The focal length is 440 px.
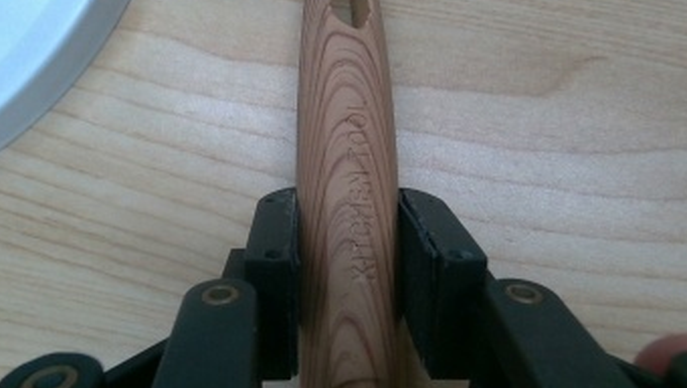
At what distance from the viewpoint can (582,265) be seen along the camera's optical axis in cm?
11.0

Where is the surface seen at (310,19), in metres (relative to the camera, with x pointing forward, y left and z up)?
(0.095, 0.007, 0.037)

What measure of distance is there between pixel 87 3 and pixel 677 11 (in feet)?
0.50

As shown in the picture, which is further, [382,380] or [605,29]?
[605,29]

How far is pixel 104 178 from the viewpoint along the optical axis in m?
0.12

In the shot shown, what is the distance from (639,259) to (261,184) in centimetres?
9.6

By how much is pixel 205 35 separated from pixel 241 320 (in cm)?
9.0

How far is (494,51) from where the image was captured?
11.9cm

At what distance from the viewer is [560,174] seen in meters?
0.11

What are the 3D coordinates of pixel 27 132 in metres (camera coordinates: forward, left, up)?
(0.121, 0.090, 0.018)

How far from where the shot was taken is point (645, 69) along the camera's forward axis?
116mm

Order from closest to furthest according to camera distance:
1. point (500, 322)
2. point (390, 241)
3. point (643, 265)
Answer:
1. point (500, 322)
2. point (390, 241)
3. point (643, 265)

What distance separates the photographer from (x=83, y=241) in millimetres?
116

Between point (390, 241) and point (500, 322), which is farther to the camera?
point (390, 241)

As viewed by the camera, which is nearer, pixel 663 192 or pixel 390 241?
pixel 390 241

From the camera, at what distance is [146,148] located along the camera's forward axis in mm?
119

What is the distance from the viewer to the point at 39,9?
0.12 m

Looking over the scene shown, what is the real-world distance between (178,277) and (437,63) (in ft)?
0.29

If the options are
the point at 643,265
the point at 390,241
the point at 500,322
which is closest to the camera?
the point at 500,322

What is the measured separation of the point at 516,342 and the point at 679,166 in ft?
0.27

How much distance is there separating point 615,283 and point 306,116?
0.279ft

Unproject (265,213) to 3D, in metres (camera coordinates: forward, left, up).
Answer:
(0.087, 0.016, -0.004)

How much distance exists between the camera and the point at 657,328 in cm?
10.7
